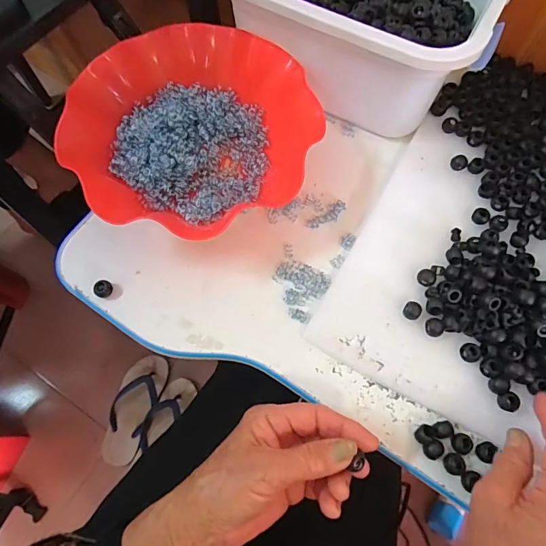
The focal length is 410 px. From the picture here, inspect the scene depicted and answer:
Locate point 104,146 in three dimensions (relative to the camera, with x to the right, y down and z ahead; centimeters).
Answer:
(-16.0, -12.0, 39.1)

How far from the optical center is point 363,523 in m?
0.365

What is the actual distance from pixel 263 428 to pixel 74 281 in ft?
0.728

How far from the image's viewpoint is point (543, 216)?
383 millimetres

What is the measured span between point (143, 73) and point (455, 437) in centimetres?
43.5

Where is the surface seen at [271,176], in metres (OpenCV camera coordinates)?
(-0.001, -0.094, 0.403)

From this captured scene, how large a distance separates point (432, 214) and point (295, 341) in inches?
7.00

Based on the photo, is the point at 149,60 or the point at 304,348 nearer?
the point at 304,348

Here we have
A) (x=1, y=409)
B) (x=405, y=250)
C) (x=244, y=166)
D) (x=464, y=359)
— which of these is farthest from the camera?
(x=1, y=409)

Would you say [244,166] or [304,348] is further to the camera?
[244,166]

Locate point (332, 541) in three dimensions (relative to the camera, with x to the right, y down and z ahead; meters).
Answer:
(0.052, 0.235, 0.360)

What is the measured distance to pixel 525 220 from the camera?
14.95 inches

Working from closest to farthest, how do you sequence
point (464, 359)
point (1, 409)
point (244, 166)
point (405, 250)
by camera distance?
point (464, 359)
point (405, 250)
point (244, 166)
point (1, 409)

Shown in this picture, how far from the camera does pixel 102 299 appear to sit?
369 millimetres

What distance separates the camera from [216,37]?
0.401 meters

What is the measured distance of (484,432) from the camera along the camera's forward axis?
0.325 meters

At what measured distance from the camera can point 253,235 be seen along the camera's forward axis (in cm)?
39.4

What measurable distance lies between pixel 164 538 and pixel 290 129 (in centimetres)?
35.3

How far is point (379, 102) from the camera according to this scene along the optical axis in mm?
413

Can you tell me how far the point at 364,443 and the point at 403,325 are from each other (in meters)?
0.109

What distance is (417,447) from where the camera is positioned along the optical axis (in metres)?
0.325

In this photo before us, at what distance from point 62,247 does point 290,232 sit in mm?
218
